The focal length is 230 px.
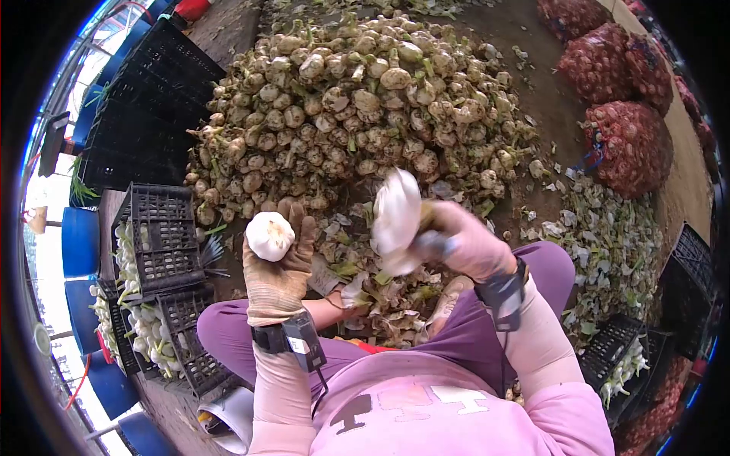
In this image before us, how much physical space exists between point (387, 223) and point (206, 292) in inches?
24.43

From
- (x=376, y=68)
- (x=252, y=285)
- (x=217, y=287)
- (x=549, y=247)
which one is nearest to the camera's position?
(x=252, y=285)

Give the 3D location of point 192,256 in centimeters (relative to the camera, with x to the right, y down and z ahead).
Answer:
(-50.7, 5.4, 51.4)

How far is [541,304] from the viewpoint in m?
0.221

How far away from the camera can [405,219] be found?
7.40 inches

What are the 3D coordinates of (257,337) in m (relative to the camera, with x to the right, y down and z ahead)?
(-0.137, 0.119, 0.235)

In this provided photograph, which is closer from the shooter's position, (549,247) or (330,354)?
(549,247)

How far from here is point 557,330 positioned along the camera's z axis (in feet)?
0.698

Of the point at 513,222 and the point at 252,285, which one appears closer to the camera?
the point at 252,285

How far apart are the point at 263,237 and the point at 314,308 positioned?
1.010 ft

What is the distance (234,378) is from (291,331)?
664 millimetres

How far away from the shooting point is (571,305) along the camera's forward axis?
0.578m

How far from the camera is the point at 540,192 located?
0.584m

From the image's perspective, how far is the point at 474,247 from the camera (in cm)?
21.4

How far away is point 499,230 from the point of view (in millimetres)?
599

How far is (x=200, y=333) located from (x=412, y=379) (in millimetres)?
372

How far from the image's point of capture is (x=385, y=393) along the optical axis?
9.54 inches

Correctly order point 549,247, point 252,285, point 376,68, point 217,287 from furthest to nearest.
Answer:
point 217,287
point 376,68
point 549,247
point 252,285

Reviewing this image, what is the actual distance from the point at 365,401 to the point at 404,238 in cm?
20.3

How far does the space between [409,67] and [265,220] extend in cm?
46.2

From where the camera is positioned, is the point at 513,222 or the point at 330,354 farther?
the point at 513,222

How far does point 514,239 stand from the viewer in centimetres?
59.1

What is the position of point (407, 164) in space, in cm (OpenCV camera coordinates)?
(8.6, -18.1, 55.7)
